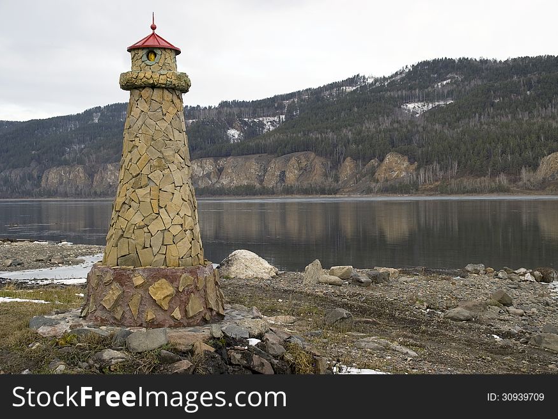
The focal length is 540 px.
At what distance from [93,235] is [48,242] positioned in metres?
9.26

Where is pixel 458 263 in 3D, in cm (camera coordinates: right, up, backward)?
(1046, -313, -3167)

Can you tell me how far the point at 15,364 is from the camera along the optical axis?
766 centimetres

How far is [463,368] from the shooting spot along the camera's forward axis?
9.65 meters

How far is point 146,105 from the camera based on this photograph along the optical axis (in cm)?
960

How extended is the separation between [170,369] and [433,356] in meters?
5.45

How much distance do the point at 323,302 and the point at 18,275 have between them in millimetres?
16424

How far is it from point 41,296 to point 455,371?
437 inches

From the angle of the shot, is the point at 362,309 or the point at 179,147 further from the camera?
the point at 362,309

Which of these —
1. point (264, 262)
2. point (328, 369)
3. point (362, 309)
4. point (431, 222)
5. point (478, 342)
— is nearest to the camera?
point (328, 369)

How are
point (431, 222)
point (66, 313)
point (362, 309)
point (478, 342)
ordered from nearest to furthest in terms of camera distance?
point (66, 313) < point (478, 342) < point (362, 309) < point (431, 222)

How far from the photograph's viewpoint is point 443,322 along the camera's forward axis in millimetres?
14406

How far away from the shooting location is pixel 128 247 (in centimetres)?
939

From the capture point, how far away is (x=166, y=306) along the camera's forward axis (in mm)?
8972

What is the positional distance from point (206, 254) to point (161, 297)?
1116 inches

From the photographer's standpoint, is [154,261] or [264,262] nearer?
[154,261]

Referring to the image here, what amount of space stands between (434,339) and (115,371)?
7667 millimetres

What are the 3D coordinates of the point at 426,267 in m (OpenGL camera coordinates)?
(8.16, -3.22, -30.05)

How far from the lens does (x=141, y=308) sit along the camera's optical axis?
8957mm

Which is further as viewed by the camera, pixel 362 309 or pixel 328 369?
pixel 362 309

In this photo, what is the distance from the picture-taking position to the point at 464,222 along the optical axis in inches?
2276

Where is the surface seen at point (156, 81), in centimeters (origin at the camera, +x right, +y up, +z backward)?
(-214, 223, -950)

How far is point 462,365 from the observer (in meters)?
9.88
